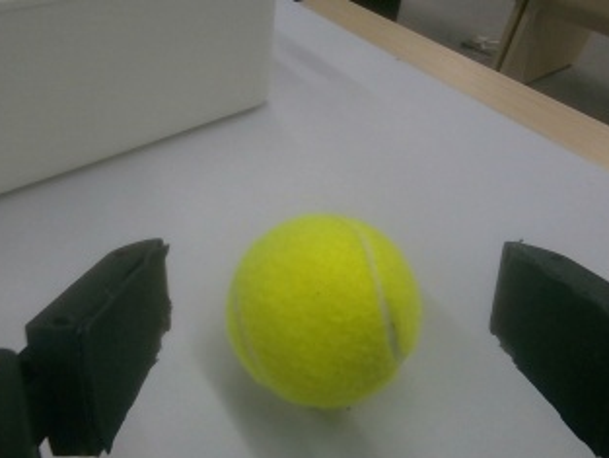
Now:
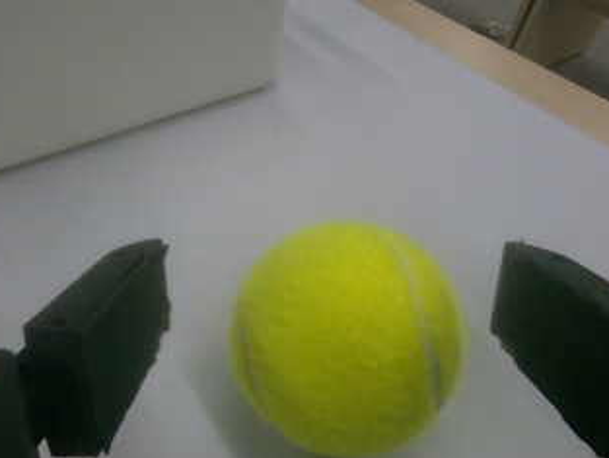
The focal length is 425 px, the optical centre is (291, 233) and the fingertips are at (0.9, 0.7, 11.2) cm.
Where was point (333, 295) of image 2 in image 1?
[307, 268]
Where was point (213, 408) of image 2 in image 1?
[215, 380]
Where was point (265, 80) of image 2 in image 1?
[258, 101]
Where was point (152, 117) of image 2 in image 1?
[157, 136]
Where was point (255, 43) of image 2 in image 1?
[247, 68]
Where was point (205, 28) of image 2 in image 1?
[202, 56]
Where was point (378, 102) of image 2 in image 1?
[361, 117]
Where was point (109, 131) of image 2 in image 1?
[119, 149]
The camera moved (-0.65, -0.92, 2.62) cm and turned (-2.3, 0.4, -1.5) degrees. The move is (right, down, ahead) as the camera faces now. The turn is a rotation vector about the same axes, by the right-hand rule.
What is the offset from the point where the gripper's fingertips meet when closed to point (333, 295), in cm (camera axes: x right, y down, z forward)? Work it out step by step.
Match in image 1: (307, 268)
Lens distortion: small
With the camera's turn undone = (307, 268) rotated by (2.3, -0.4, 1.5) degrees = (303, 251)
Disparity in y = 251 - 295 = -44 px
Pixels from centre = 251 - 233 = 18 px
Depth = (focal length · move down - pixels from centre · move ahead) / disparity = (425 · (-0.92) - 18 · 2.62) / (-44) = (-391 - 47.16) / (-44) = -438.16 / (-44) = 10.0 cm
Right of the camera = (x - centre x) · depth / focal length = (333 - 291) · 10.0 / 425 = 1.0 cm
Down from the camera = (y - centre y) · depth / focal length = (295 - 233) · 10.0 / 425 = 1.5 cm
Offset = (right, down, depth) - fingertips = (1.0, 1.5, 10.0) - (0.9, 0.7, 11.2) = (0.1, 0.8, -1.2) cm
Between the fingers? yes
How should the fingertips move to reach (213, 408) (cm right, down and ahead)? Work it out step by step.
Match in image 1: (215, 380)
Lens distortion: small
With the camera's turn undone = (215, 380) rotated by (2.3, -0.4, 1.5) degrees = (209, 359)
Disparity in y = 359 - 408 = -49 px
Pixels from centre = 359 - 233 = 126 px
Depth = (focal length · move down - pixels from centre · move ahead) / disparity = (425 · (-0.92) - 126 · 2.62) / (-49) = (-391 - 330.12) / (-49) = -721.12 / (-49) = 14.7 cm
Right of the camera = (x - centre x) · depth / focal length = (213 - 291) · 14.7 / 425 = -2.7 cm
Down from the camera = (y - centre y) · depth / focal length = (408 - 233) · 14.7 / 425 = 6.1 cm
Offset = (right, down, depth) - fingertips = (-2.7, 6.1, 14.7) - (0.9, 0.7, 11.2) = (-3.6, 5.4, 3.5) cm
Between the fingers? no
